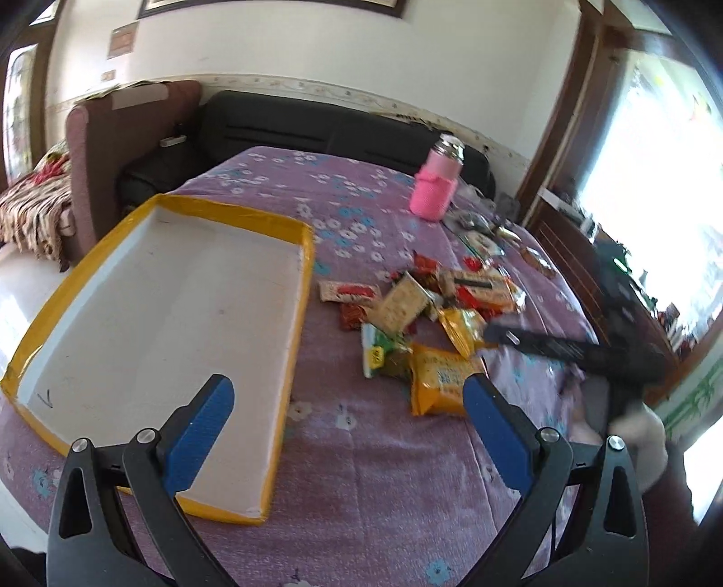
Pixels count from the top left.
Input: Find the distance between the yellow packet @ (461, 325) and the camera.
Output: 28.1 centimetres
Input: Estimate the distance between the camera and the black sofa @ (316, 127).
Output: 135.4 centimetres
Input: If you stretched a string from the spot at (529, 412) straight to the pink bottle @ (436, 188), how long would it be?
Output: 43.7 centimetres
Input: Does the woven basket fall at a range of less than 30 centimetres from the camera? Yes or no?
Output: I don't see any woven basket in this image.
Input: Out of the spot at (316, 299) and the spot at (561, 348), which is closer in?
Output: the spot at (561, 348)
